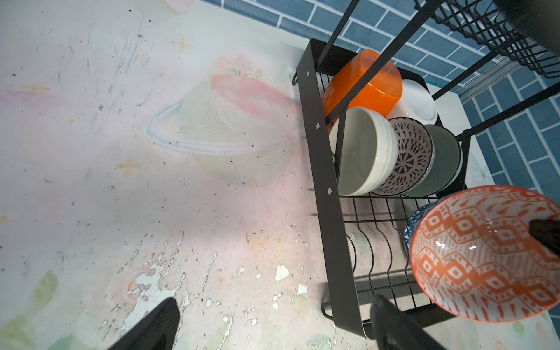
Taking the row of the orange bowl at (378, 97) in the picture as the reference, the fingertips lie below it.
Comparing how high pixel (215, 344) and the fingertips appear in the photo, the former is lower.
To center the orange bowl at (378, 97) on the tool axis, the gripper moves 15.5 cm right and 6.8 cm up.
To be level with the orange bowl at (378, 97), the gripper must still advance 25.3 cm.
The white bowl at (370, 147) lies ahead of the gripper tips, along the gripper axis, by 16.6 cm.
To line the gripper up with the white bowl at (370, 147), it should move 11.5 cm right and 2.2 cm up.
